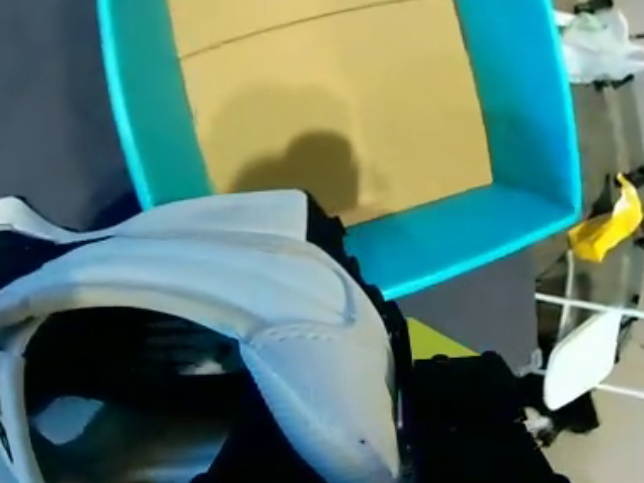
Query: How far is the spot at pixel (x=636, y=29) from me, looking through this camera? Measure in centimetres. A rough figure will do. Reply in plain English.
Result: Its depth is about 76 cm.
Query: What depth would a depth sensor at the camera report for the white shoe seen at (x=241, y=283)? Measure in centimetres. A rough figure will do. Reply in plain English.
Result: About 8 cm.
Query: Given the spot at pixel (x=548, y=446) and the spot at pixel (x=119, y=68), return the one farther from the camera. Reply in plain English.
Result: The more distant is the spot at pixel (x=548, y=446).
Query: How far is the spot at pixel (x=417, y=172) from where the picture was taken? Measure in centimetres. A rough figure will do. Reply in plain English.
Result: 34 cm or so.
Query: Tell me how far into the scene the spot at pixel (x=582, y=431) sits, measured from the camera. Measure in centimetres. A rough figure will do. Reply in plain English.
Result: It's roughly 110 cm from the lens.
Query: Tell me how much more distant the spot at pixel (x=307, y=146) is than the spot at pixel (x=300, y=260). Measure in centimetres. A rough figure will do. Reply in plain English.
Result: The gap is 24 cm.
